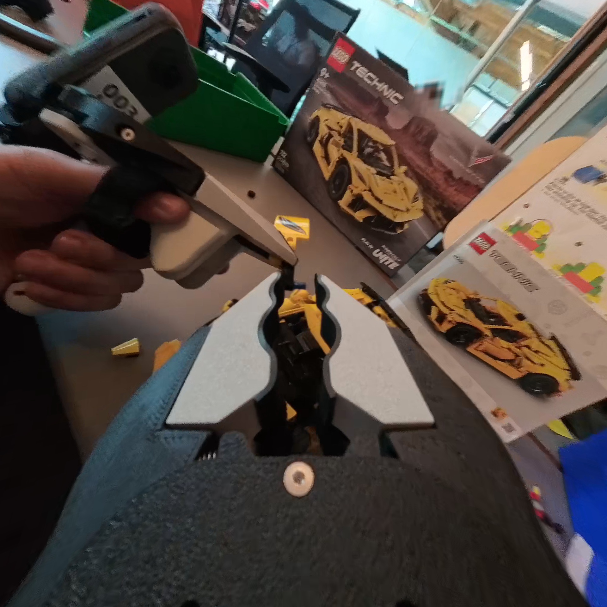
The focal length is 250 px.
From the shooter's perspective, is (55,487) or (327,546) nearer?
(327,546)

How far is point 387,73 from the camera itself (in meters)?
0.438

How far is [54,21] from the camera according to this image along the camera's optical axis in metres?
0.493

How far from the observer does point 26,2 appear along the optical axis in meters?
0.431

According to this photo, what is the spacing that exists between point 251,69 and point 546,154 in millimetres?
840

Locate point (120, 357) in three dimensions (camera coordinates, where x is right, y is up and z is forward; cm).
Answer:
(-13.3, -3.9, 18.4)

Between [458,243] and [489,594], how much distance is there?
43.1cm

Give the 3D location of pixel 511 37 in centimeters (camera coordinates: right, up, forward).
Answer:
(238.0, 304.2, 291.2)

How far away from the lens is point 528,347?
35.6 cm

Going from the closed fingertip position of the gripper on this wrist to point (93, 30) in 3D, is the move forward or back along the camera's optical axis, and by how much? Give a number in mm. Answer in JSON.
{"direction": "forward", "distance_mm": 261}

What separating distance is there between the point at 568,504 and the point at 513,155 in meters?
3.645

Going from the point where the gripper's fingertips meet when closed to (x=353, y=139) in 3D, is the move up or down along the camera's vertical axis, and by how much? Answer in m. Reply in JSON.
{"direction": "up", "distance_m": 0.303}

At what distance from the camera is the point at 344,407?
0.225 feet

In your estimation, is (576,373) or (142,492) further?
(576,373)

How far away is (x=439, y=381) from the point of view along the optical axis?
0.074m

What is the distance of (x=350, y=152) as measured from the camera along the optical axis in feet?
1.650

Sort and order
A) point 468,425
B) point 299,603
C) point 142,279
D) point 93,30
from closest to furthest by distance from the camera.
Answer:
point 299,603
point 468,425
point 142,279
point 93,30

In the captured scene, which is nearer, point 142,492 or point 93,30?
point 142,492

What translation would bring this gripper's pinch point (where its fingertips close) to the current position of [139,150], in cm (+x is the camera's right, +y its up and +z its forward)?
(-7.8, 5.9, -3.0)

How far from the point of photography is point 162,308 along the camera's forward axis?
0.227 meters

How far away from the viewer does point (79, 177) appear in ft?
0.406

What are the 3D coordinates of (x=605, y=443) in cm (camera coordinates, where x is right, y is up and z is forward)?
(44.9, -20.7, 37.9)

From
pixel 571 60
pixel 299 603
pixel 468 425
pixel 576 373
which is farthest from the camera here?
pixel 571 60

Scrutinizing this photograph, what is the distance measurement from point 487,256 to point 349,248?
0.244 m

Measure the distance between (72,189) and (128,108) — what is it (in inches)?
3.57

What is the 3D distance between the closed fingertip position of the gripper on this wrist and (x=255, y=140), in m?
0.502

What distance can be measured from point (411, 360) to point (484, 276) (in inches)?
14.77
